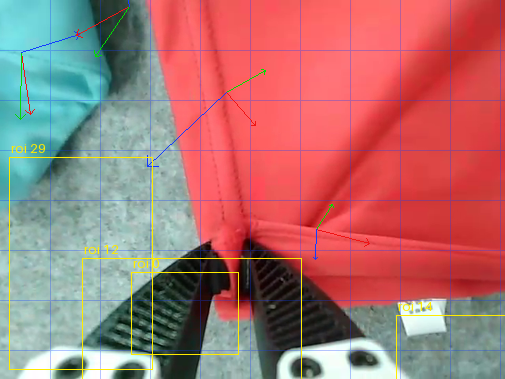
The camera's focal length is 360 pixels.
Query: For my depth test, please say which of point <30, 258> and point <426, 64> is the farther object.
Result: Point <30, 258>.
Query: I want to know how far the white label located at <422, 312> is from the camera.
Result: Approximately 13.2 centimeters.
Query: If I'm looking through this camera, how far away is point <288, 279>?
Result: Approximately 10.1 centimeters.
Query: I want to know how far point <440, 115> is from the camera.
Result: Approximately 11.9 centimeters.
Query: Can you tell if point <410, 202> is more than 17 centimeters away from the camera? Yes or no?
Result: No.
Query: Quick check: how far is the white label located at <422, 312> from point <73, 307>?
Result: Approximately 13.6 centimeters.
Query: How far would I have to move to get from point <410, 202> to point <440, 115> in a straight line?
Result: Approximately 3.0 centimeters.
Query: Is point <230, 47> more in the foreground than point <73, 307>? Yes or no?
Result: Yes.
